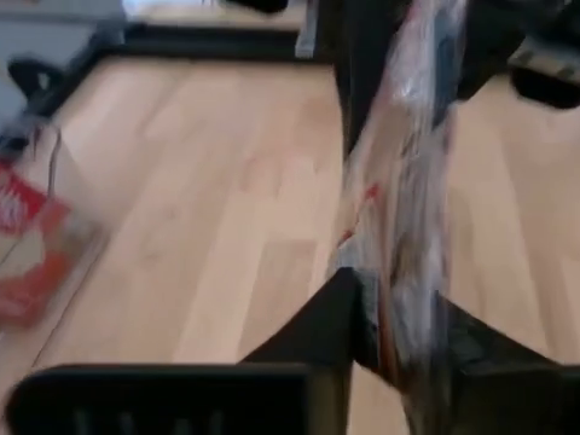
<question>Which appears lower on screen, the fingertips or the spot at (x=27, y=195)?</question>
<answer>The fingertips.</answer>
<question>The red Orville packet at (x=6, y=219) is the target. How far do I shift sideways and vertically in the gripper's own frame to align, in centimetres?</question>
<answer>27.0 cm to the left and 4.7 cm down.</answer>
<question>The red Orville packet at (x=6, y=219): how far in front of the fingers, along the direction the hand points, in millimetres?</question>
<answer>~189 mm.</answer>
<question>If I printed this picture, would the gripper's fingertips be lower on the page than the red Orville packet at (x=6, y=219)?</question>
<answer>Yes.</answer>
